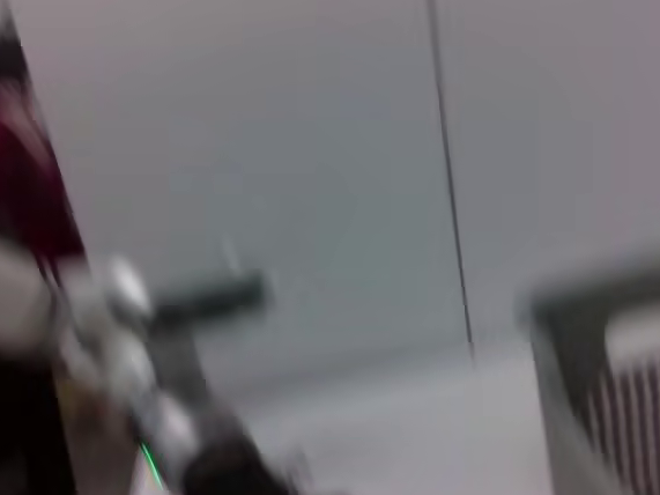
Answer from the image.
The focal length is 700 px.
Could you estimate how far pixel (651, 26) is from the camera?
71.1 cm.

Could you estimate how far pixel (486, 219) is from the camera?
79.2 cm.

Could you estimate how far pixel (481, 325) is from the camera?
74.9 cm.

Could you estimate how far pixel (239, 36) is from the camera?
70.1 cm.

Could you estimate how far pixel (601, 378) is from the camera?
47.7 cm.

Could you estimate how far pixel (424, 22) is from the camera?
70.2 cm.

